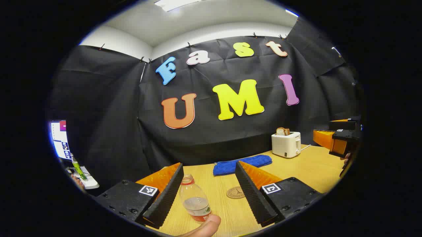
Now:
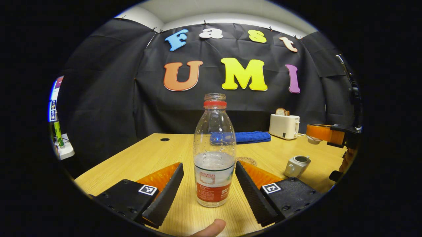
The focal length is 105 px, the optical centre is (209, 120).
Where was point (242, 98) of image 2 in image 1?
[240, 125]
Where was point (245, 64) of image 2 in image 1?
[237, 88]
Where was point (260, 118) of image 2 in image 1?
[262, 139]
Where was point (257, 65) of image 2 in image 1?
[249, 85]
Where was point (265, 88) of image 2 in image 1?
[261, 109]
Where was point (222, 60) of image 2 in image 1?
[214, 88]
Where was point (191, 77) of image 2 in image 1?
[188, 113]
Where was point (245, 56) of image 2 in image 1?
[236, 78]
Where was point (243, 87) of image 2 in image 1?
[239, 114]
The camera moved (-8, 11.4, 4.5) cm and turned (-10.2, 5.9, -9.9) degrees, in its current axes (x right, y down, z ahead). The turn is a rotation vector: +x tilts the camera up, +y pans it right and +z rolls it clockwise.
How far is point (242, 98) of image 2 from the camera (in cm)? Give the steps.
Same point in image 1: (240, 125)
Lens distortion: too large to triangulate
Depth by eye ≈ 67.4 cm
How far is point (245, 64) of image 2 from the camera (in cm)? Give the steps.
Same point in image 1: (237, 88)
Lens distortion: too large to triangulate
Depth by eye ≈ 64.7 cm
